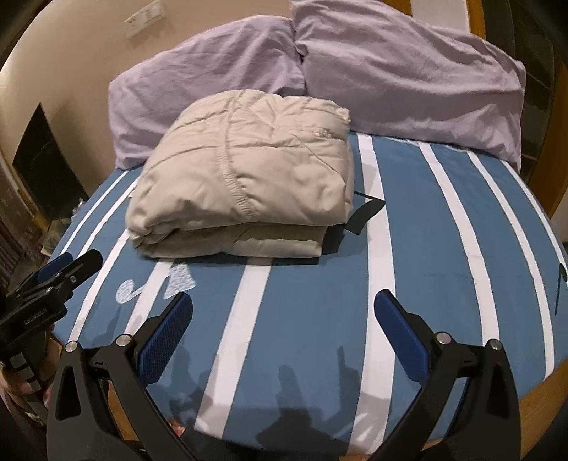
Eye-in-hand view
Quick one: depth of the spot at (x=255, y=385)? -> 15.0 cm.
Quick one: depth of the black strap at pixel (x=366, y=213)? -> 26.1 cm.
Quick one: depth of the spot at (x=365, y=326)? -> 17.2 cm.
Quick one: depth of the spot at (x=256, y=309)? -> 20.1 cm.
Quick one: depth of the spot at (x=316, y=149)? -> 20.3 cm.
